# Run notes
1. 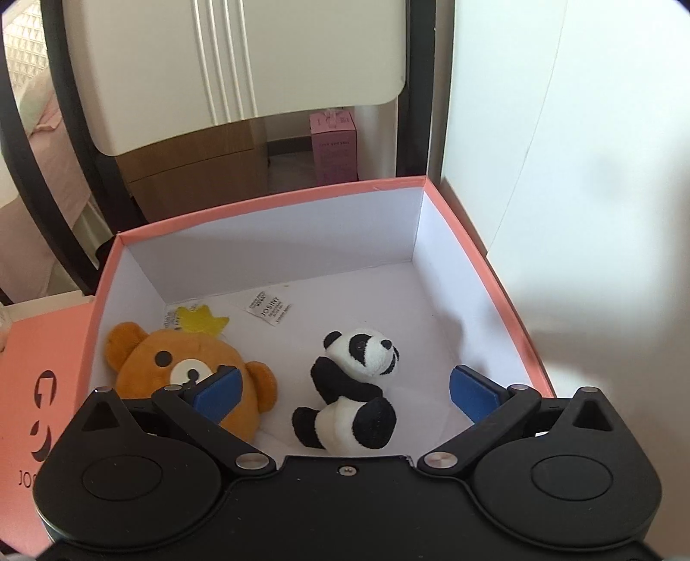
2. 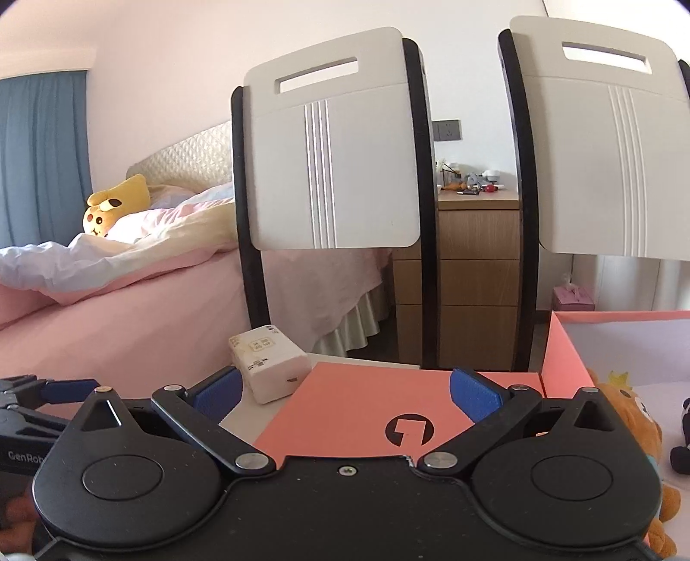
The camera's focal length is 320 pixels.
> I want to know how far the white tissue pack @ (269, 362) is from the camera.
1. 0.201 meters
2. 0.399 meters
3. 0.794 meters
2
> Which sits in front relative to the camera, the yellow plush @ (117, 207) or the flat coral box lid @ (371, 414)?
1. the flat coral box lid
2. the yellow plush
1
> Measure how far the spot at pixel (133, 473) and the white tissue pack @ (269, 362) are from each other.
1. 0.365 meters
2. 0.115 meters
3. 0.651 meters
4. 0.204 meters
1
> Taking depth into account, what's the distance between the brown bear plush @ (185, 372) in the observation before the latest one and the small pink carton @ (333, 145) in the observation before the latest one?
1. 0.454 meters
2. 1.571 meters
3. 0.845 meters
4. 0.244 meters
3
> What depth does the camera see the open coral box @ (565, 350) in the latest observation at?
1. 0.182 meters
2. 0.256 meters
2
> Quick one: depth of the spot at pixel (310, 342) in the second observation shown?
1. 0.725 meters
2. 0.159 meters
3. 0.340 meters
1
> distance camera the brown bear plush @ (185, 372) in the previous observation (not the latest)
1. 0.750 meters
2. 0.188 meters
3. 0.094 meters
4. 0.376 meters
2
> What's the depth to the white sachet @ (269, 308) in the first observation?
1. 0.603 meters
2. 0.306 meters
2
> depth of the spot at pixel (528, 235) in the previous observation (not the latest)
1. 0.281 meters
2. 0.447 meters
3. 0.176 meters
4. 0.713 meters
3
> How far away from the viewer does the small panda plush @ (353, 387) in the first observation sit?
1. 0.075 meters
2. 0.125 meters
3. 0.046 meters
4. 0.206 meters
4
